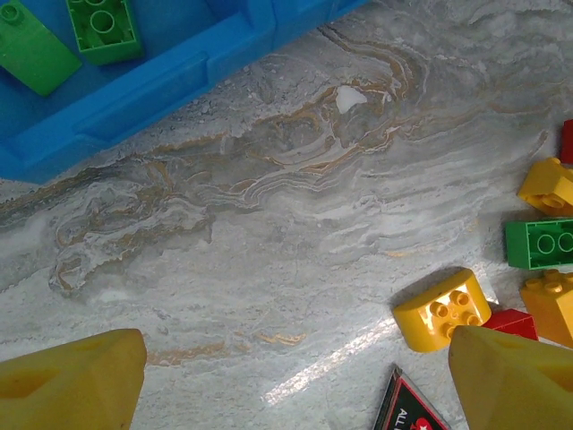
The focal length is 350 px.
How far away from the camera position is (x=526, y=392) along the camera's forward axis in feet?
0.208

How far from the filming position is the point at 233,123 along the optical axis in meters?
0.231

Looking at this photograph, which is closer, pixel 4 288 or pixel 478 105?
pixel 4 288

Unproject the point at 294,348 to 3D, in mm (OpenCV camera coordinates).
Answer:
(2, 88, 234)

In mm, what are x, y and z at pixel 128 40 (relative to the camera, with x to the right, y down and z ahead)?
(-96, -103, 205)

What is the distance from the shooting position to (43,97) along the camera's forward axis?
0.212m

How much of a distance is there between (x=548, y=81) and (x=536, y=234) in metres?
0.119

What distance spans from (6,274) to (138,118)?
0.420ft

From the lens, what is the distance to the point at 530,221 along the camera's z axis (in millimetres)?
258

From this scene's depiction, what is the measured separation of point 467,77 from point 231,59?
175mm

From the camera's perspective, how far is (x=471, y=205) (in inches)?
9.93

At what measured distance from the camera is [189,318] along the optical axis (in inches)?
8.86

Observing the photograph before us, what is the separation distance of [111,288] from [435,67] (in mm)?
267

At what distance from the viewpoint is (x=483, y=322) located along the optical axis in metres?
0.231

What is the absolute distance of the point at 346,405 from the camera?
0.238 m

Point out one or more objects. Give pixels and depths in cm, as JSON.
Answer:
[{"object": "rounded yellow brick", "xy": [443, 309], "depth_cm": 22.6}]

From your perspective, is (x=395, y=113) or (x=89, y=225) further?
(x=395, y=113)
